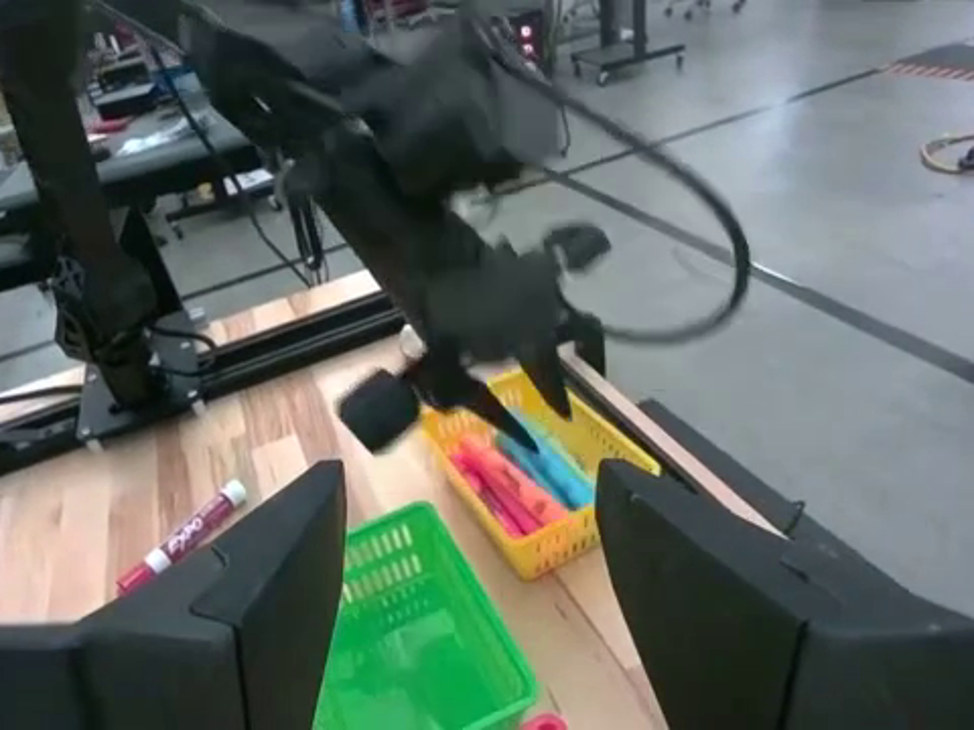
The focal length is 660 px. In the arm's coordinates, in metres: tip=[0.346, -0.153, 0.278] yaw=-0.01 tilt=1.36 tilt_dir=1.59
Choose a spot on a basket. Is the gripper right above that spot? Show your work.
Basket: at (552, 532)
Where the gripper would land: below the picture
Error right in the picture ~ 0.045 m
Error up in the picture ~ 0.200 m
Picture right, in the arm's axes = (cos(yaw), sin(yaw)) = (cos(-0.01), sin(-0.01)) = (1.000, -0.010)
Picture up, in the arm's axes = (-sin(yaw), cos(yaw)) = (0.010, 1.000)
Move = error right * picture right + error up * picture up = 0.045 * (1.000, -0.010) + 0.200 * (0.010, 1.000) = (0.047, 0.200) m
Target = tip + move = (0.346, -0.153) + (0.047, 0.200) = (0.393, 0.047) m
Length of the move = sqrt(0.047**2 + 0.200**2) = 0.205 m
Lined up (within 0.02 m)? 0.205 >= 0.02, so no
